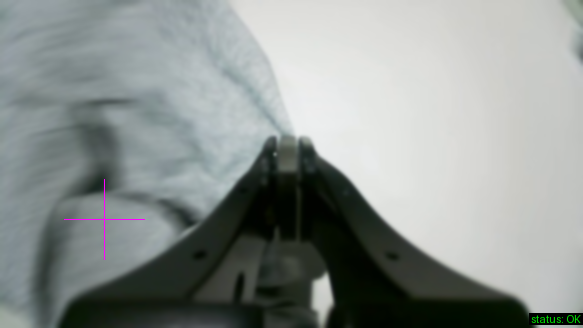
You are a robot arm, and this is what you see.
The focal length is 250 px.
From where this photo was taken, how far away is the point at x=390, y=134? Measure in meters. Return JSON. {"result_m": 0.274}
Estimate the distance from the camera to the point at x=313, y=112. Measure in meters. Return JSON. {"result_m": 0.253}
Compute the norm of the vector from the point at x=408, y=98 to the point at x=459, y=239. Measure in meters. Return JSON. {"result_m": 0.175}
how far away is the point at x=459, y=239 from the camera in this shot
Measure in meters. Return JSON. {"result_m": 0.291}
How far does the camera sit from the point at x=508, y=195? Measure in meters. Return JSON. {"result_m": 0.309}
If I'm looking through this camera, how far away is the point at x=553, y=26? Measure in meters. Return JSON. {"result_m": 0.326}
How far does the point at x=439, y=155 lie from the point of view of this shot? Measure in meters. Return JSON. {"result_m": 0.287}
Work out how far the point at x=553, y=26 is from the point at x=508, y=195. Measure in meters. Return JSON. {"result_m": 0.237}
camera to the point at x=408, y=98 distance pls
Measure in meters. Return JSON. {"result_m": 0.279}
